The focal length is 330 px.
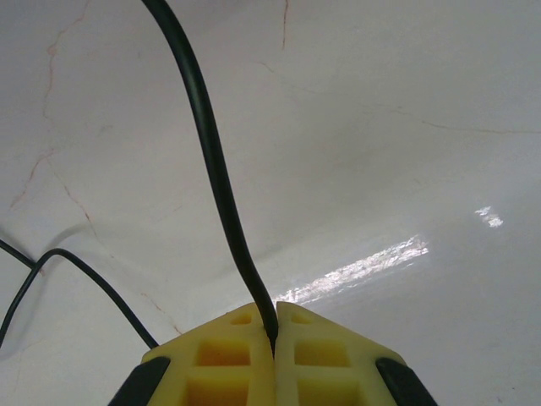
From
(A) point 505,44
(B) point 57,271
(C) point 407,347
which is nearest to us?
(A) point 505,44

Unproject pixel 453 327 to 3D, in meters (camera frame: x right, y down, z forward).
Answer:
(0.080, 0.054, 0.142)

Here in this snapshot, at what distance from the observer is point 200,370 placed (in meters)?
0.061

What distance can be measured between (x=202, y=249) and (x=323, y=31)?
0.342ft

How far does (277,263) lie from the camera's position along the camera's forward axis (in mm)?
150

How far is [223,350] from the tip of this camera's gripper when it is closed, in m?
0.024

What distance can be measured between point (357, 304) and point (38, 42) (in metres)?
0.182

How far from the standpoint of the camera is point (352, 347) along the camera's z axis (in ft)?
0.224

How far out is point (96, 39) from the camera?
0.138 metres

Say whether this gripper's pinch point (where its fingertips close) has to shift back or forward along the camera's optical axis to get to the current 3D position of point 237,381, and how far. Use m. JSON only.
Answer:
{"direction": "back", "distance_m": 0.035}

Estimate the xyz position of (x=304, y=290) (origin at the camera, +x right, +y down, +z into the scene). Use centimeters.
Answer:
(1.6, 4.0, 15.1)

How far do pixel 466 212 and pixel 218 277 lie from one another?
109 mm

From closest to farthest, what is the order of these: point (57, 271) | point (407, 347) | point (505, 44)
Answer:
point (505, 44) < point (407, 347) < point (57, 271)

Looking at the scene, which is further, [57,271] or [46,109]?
[57,271]

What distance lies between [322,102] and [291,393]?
10.4cm

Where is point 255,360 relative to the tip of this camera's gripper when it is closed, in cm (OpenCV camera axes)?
(-0.4, -0.3, -3.0)

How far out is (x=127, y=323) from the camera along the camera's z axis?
175 millimetres

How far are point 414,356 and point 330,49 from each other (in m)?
0.136

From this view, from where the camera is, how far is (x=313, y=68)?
126 millimetres

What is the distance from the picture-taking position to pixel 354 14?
11.9 cm

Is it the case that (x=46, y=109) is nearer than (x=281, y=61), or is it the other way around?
(x=281, y=61)

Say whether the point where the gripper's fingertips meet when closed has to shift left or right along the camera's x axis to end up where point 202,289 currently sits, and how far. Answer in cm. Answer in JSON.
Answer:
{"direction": "left", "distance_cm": 3.3}

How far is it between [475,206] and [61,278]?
0.200 m

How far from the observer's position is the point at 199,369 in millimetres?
61

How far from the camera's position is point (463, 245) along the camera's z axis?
0.132m

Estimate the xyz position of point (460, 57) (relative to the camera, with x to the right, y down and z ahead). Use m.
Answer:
(0.068, -0.051, 0.116)

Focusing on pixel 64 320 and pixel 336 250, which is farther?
pixel 64 320
